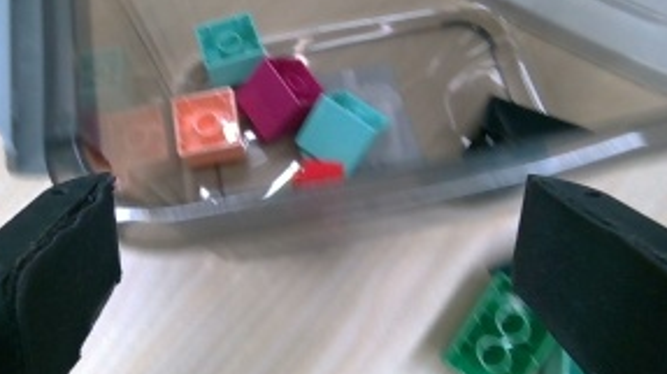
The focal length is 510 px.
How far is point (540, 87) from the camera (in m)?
0.28
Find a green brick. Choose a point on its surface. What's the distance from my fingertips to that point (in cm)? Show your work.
Where the fingertips would meet: at (317, 205), depth ~ 11.2 cm
Green brick: at (503, 342), depth ~ 21.6 cm
Forward = object depth - fingertip depth = 21.6 - 11.2 = 10.4 cm
Right of the fingertips ~ 9.1 cm
Down from the fingertips ~ 6.6 cm
Total distance = sqrt(forward**2 + right**2 + down**2) = sqrt(10.4**2 + 9.1**2 + 6.6**2) = 15.3 cm
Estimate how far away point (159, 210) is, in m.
0.13
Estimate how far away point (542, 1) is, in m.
0.29
